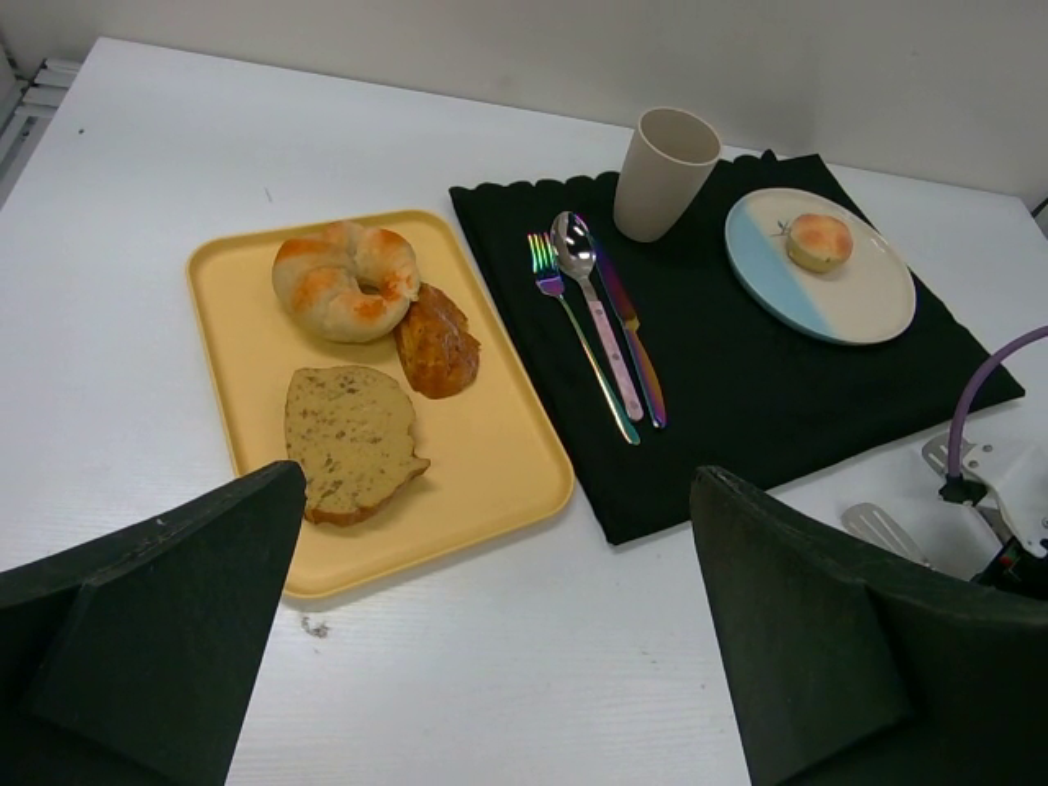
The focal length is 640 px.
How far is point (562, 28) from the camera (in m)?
0.627
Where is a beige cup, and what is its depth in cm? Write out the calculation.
Location: (675, 148)
Edge pixels: (630, 236), (690, 116)
Span in pixels = sqrt((690 - 630)^2 + (236 - 116)^2) = 134 px
True span: about 11.5 cm
Depth = focal length * true span / span in pixels = 640 * 11.5 / 134 = 54.9 cm
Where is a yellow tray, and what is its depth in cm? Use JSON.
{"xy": [500, 475], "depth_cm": 46.0}
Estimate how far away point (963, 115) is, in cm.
72.2
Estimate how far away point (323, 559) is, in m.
0.404
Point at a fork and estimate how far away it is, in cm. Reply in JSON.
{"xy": [544, 257], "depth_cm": 56.7}
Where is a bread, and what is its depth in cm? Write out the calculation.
Location: (347, 416)
Edge pixels: (289, 457), (413, 420)
Span in pixels = sqrt((413 - 289)^2 + (457 - 420)^2) = 129 px
True span: about 8.4 cm
Depth = focal length * true span / span in pixels = 640 * 8.4 / 129 = 41.7 cm
